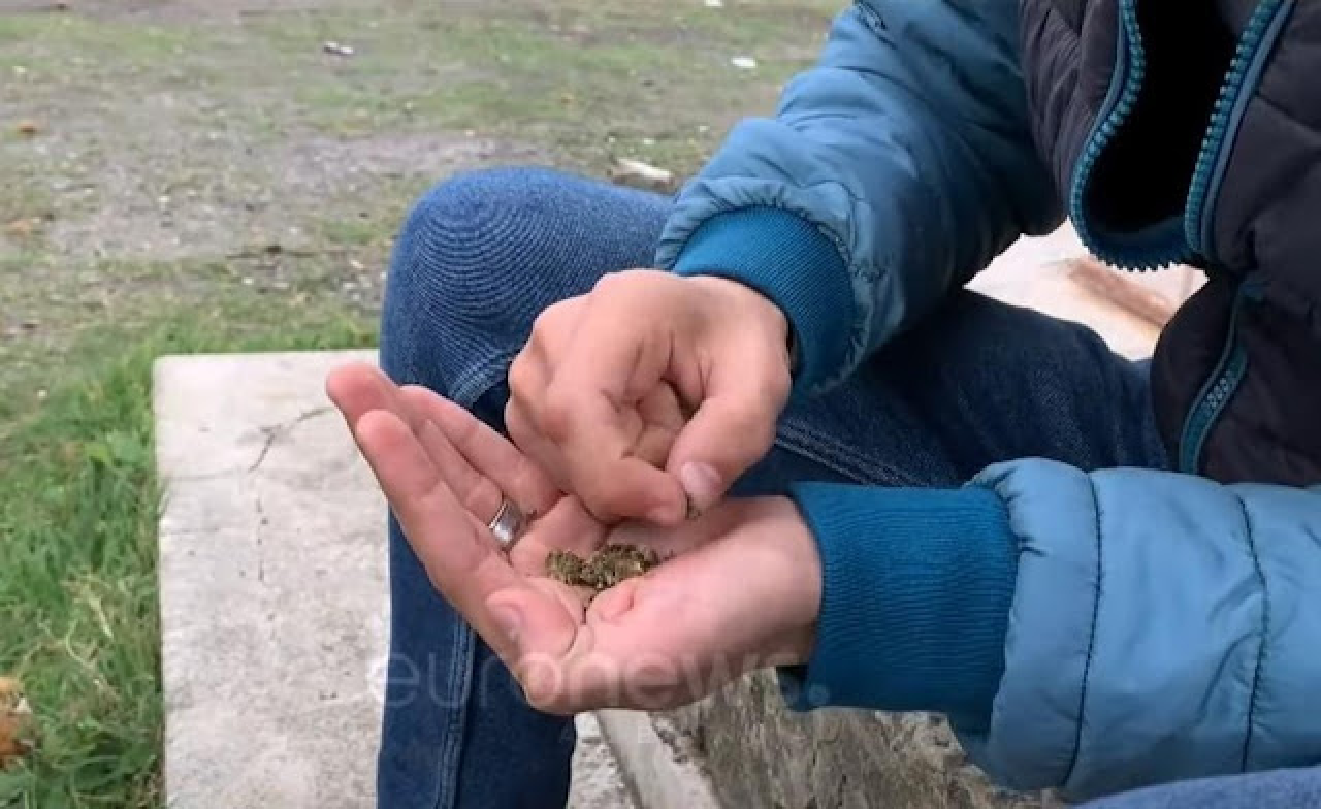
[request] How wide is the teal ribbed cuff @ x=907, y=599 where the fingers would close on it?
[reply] roughly 8 centimeters
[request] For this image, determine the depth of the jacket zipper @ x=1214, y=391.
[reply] roughly 117 centimeters
